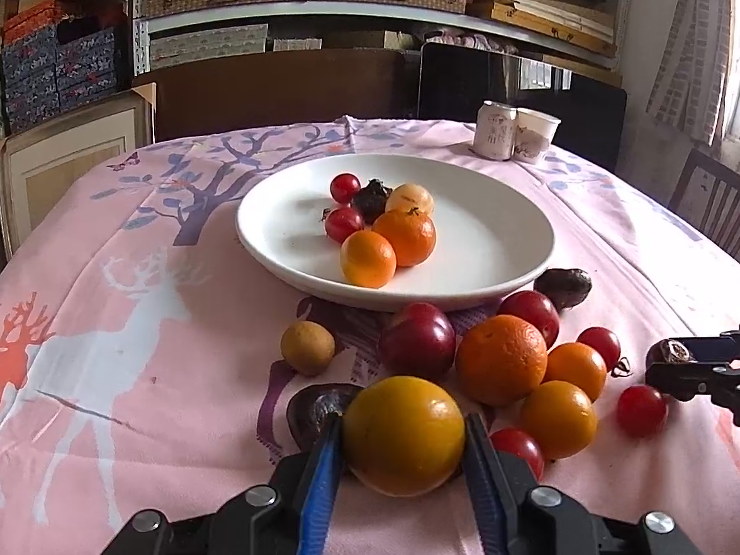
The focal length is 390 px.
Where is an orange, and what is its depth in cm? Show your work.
Position in the image: (503, 355)
Endpoints: (460, 380), (543, 338)
Span in pixels = sqrt((543 - 460)^2 + (380 - 338)^2) = 93 px
Real span ≈ 4.6 cm
Depth = focal length * real span / span in pixels = 390 * 4.6 / 93 = 19.3 cm
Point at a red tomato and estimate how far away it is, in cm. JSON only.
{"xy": [643, 409], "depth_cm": 17.6}
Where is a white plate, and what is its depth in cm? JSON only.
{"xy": [493, 236], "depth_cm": 33.2}
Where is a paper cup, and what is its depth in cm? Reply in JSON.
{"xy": [534, 128], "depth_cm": 53.5}
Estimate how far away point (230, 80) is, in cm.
94.8
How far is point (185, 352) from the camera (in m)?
0.20
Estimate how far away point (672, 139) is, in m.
1.18
